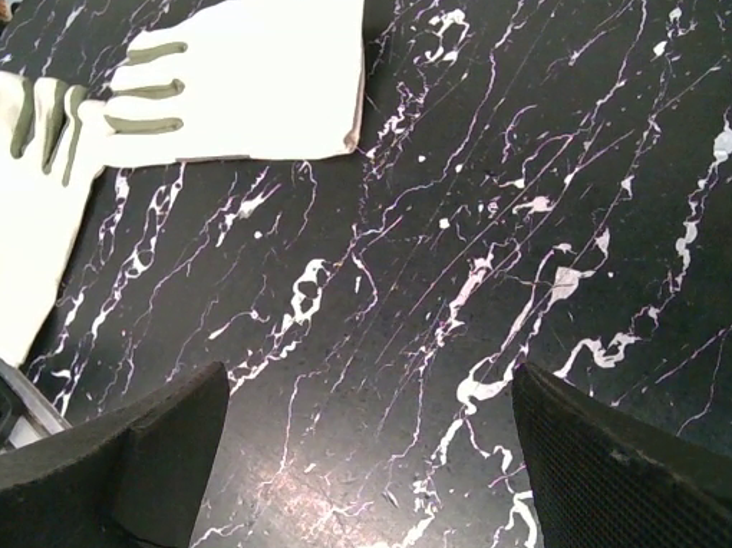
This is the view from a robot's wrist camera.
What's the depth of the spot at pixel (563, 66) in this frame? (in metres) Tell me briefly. 0.336 m, roughly.
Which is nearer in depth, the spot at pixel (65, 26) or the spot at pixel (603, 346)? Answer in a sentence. The spot at pixel (603, 346) is closer.
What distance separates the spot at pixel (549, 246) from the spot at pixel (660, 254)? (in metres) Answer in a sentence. I'd say 0.056 m.
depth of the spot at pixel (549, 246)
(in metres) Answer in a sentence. That's 0.307 m.
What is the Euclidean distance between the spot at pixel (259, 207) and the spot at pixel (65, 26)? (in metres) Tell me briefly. About 0.363 m, straight-line.
